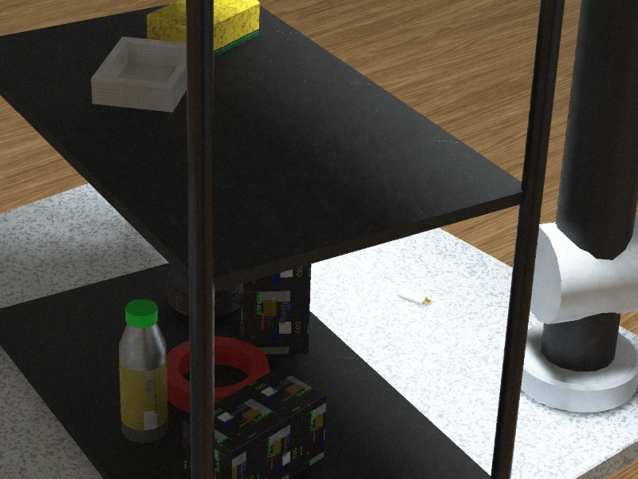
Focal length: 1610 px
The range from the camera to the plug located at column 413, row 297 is 1.8 m.
